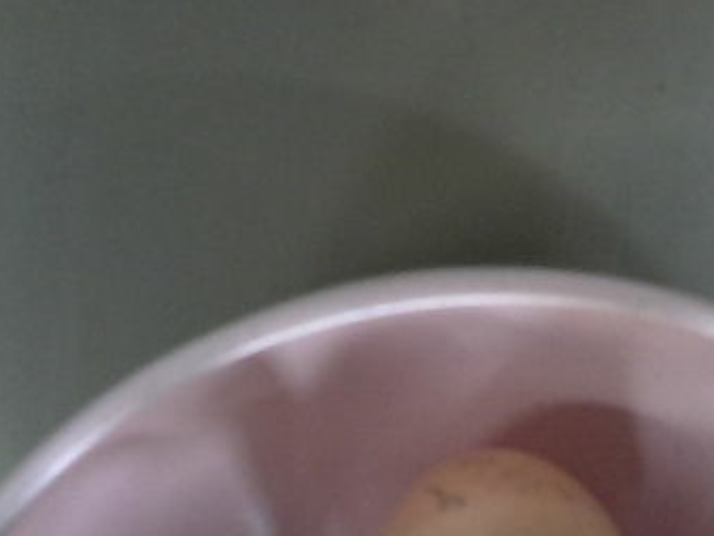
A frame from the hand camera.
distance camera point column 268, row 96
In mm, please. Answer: Roughly 145 mm.
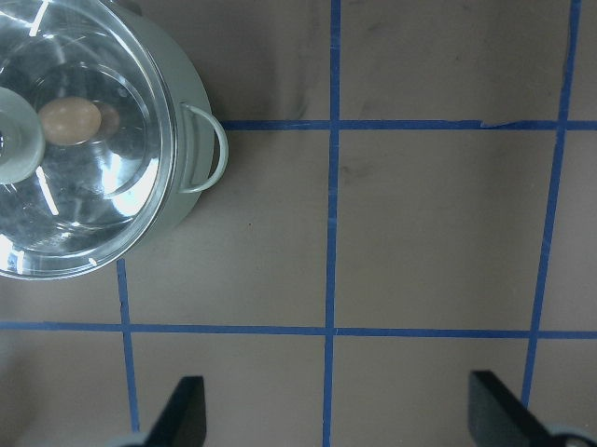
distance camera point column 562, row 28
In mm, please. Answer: Roughly 430 mm.
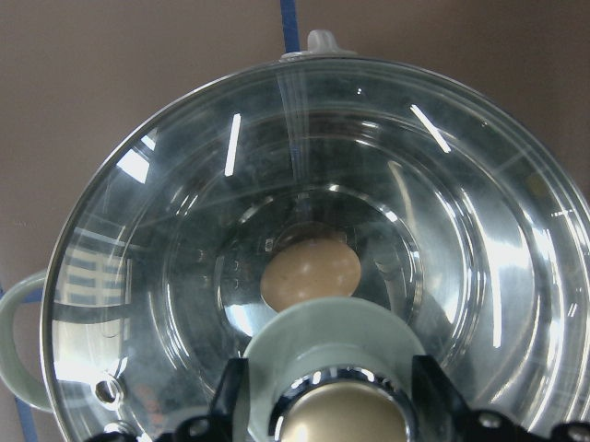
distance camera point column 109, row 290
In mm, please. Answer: Roughly 197 mm.
